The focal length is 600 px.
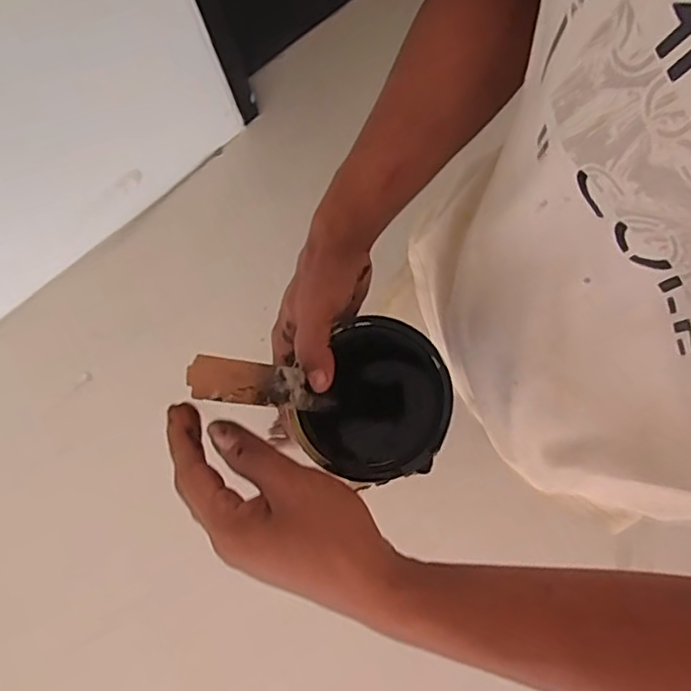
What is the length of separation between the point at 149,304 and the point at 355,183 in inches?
48.70

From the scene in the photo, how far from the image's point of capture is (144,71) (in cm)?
124.1

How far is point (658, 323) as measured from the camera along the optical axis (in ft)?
0.991

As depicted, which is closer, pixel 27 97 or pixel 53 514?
pixel 27 97

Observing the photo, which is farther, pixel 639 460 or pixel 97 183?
pixel 97 183

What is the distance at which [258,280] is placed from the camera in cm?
166.7

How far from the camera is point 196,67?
1306 mm

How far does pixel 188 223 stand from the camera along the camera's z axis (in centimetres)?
153.7

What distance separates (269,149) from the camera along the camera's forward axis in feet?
5.161

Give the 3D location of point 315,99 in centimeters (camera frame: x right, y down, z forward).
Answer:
(-8.0, -65.2, 158.6)

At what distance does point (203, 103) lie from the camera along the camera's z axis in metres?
1.377

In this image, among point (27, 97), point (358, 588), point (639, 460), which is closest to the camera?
point (358, 588)

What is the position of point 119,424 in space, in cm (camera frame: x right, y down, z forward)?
(-57.3, 20.0, 151.8)

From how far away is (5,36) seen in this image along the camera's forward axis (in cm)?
104.2

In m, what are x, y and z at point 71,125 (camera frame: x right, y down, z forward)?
(-0.561, -0.451, 1.228)

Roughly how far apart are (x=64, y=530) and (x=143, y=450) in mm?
257

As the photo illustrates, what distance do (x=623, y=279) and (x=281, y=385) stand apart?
20.9 centimetres

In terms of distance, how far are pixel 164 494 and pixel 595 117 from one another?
4.866 feet

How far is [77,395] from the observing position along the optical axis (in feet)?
4.801

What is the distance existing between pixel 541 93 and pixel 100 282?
138.9 cm

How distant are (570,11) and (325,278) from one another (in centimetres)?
21.6

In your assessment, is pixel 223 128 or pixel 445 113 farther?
pixel 223 128

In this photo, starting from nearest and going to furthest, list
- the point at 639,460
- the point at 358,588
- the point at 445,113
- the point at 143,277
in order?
the point at 358,588
the point at 639,460
the point at 445,113
the point at 143,277
